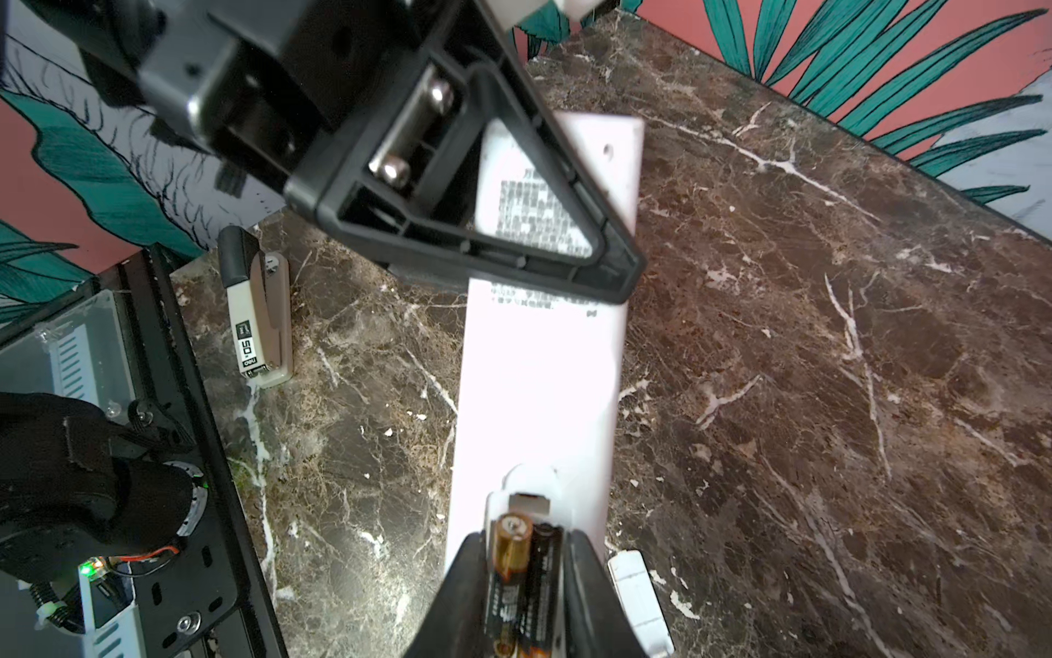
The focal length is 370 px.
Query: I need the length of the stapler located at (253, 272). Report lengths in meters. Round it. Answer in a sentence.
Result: The estimate for the length of the stapler located at (253, 272) is 0.15 meters.
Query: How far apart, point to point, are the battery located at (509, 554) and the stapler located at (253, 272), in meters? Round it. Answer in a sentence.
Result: The battery located at (509, 554) and the stapler located at (253, 272) sit about 0.39 meters from each other.
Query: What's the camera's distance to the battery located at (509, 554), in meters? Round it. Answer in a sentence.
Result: The battery located at (509, 554) is at a depth of 0.10 meters.
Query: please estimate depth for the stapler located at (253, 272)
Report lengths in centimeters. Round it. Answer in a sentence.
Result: From the viewpoint of this photo, the stapler located at (253, 272) is 36 centimeters away.
